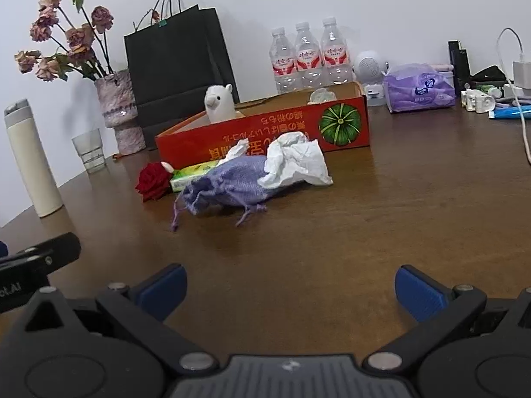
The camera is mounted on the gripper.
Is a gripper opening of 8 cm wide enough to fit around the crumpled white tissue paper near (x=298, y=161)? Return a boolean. true
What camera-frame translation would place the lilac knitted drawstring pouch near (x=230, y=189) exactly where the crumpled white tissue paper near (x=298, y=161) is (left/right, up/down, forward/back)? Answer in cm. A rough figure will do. right by 7 cm, then up by 3 cm, then forward by 3 cm
